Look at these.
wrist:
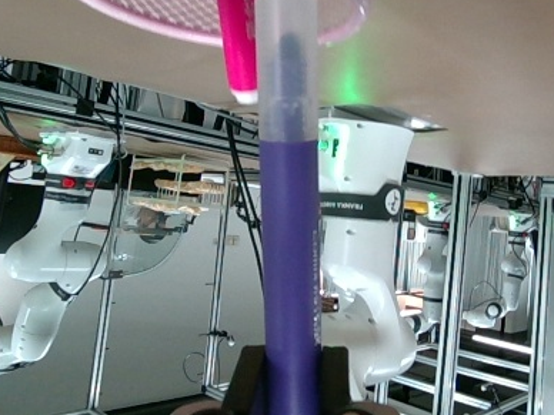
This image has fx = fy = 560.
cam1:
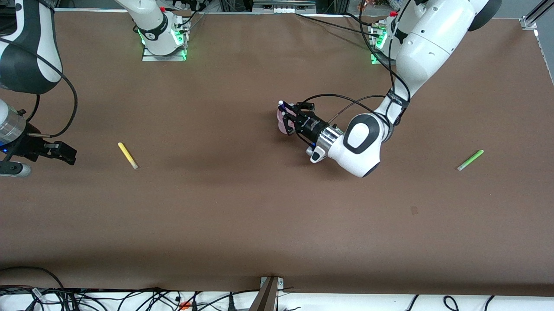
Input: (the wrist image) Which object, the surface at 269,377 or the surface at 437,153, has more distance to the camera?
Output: the surface at 437,153
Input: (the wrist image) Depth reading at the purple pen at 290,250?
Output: about 14.1 centimeters
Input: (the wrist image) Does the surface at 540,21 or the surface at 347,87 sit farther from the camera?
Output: the surface at 347,87
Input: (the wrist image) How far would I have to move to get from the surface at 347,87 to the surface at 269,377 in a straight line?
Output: about 51.1 centimeters
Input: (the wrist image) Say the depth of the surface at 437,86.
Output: about 56.7 centimeters
